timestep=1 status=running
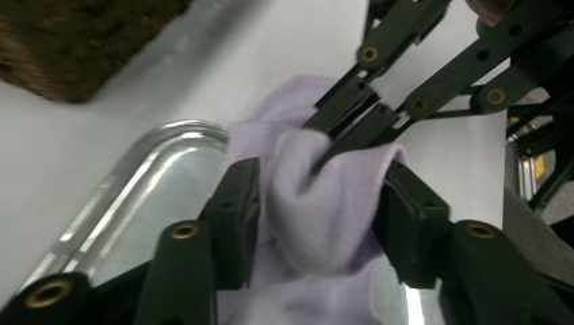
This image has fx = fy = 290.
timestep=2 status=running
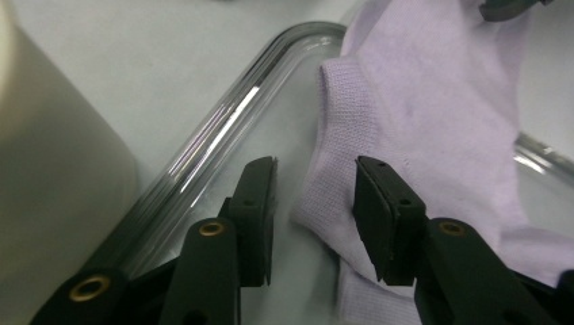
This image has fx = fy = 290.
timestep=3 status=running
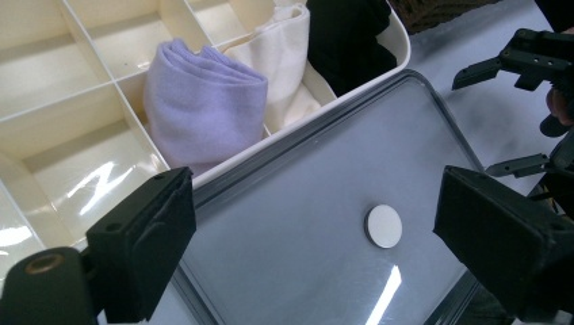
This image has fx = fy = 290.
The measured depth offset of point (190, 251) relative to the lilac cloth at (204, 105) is 3 cm.
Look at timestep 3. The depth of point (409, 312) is 24 cm.
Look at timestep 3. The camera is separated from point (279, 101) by 18 cm.
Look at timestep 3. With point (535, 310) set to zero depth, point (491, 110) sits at 29 cm.
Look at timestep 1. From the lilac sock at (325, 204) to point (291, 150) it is 2 cm.
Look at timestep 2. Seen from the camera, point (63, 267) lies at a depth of 9 cm.
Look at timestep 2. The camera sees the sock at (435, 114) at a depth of 11 cm.
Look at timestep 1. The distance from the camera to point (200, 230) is 7 cm.
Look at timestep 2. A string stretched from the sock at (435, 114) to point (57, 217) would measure 13 cm.
